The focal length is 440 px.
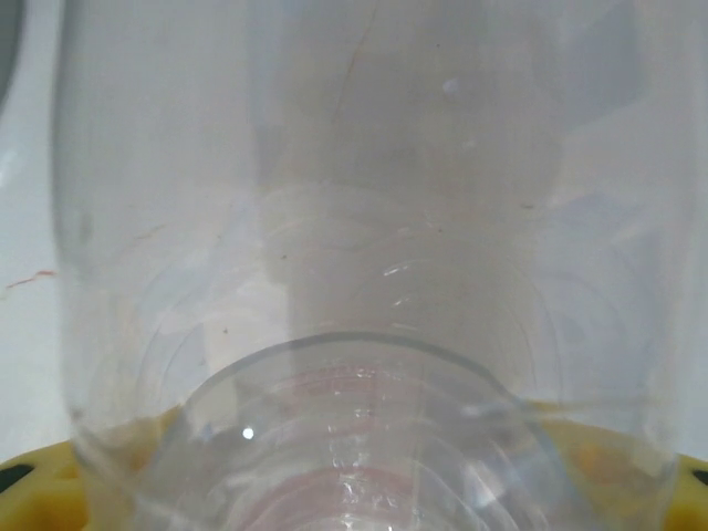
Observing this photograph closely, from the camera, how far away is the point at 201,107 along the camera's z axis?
137 mm

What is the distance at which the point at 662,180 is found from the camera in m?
0.14

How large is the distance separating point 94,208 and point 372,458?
130 mm

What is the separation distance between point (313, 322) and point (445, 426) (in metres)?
0.06

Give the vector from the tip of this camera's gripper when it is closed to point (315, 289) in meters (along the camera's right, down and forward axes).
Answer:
(-0.013, -0.026, 0.052)

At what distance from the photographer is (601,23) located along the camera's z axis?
0.424 ft

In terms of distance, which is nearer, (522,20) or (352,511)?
(522,20)

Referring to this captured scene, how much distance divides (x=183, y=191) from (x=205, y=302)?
3.8cm

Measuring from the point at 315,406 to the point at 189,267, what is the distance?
0.07 m

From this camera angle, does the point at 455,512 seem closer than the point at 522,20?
No

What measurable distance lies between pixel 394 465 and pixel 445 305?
0.06m

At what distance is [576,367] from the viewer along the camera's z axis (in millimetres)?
149

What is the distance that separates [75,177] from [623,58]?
17.8 centimetres

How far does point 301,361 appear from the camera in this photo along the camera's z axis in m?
0.15

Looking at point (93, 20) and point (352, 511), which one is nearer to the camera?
point (93, 20)

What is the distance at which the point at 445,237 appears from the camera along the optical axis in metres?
0.14

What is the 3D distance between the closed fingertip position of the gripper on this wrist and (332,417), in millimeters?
66

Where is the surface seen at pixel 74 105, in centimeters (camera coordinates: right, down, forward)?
(-9.0, -5.2, 13.9)

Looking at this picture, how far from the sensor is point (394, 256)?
143mm

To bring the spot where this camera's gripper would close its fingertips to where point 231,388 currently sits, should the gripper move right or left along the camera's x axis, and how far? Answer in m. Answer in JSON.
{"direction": "left", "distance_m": 0.044}

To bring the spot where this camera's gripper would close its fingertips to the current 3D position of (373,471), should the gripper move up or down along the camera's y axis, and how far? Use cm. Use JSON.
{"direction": "down", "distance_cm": 4.2}

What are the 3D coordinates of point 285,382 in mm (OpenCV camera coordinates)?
(-23, 41, 153)

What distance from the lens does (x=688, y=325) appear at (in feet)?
0.47

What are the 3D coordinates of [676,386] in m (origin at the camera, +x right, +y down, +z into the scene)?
(0.113, 0.042, 0.149)

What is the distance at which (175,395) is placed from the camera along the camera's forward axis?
0.514 feet
